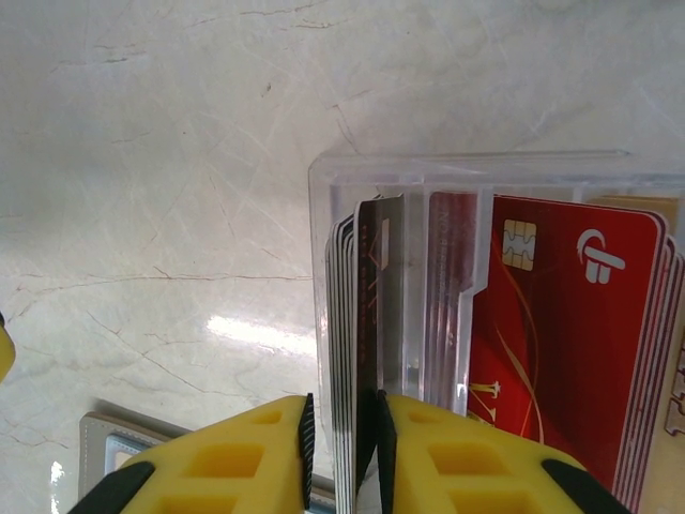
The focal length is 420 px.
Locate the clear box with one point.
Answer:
[460,166]

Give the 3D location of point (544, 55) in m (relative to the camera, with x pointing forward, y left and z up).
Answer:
(0.119, -0.059, 0.058)

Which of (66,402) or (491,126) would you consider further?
(66,402)

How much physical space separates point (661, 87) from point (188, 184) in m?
0.15

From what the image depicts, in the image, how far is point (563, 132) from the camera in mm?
123

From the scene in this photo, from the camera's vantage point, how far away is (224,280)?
16.1cm

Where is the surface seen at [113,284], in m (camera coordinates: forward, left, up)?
(0.172, 0.092, -0.011)

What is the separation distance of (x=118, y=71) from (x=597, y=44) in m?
0.15

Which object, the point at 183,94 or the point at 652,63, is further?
the point at 183,94

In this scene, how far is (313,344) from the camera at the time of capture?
16.0 centimetres

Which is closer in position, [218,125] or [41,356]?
[218,125]

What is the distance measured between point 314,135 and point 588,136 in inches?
3.27

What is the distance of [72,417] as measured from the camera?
0.650 ft

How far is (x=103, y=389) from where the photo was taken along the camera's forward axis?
0.19 m

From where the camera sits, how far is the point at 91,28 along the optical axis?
0.14 m

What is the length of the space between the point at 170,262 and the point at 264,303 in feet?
0.13

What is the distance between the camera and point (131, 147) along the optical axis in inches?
6.05

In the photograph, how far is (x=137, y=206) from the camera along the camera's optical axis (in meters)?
0.16
